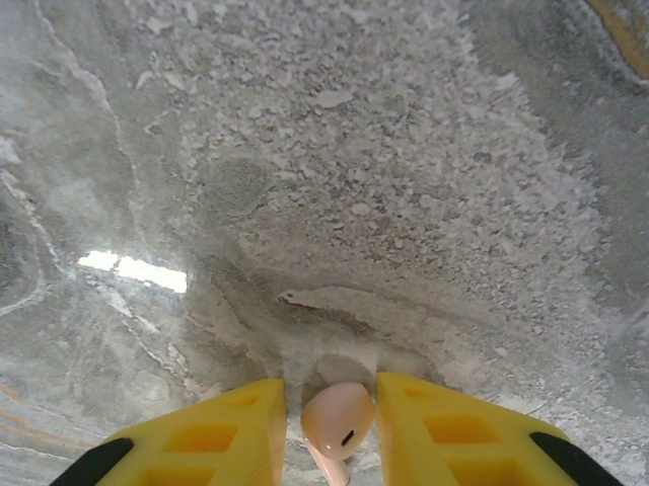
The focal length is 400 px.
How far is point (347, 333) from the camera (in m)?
0.09
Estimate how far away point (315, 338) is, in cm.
8.7
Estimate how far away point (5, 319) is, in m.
0.08
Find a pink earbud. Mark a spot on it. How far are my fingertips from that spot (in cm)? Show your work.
Where the fingertips would meet: pixel (330, 393), depth ≈ 9.3 cm
Pink earbud: pixel (339, 415), depth ≈ 8.8 cm
Ahead = object depth - fingertip depth = 8.8 - 9.3 = -0.5 cm
Right of the fingertips ≈ 0.2 cm
Down from the fingertips ≈ 0.3 cm
Total distance = √(ahead² + right² + down²) = √((-0.5)² + 0.2² + 0.3²) = 0.6 cm
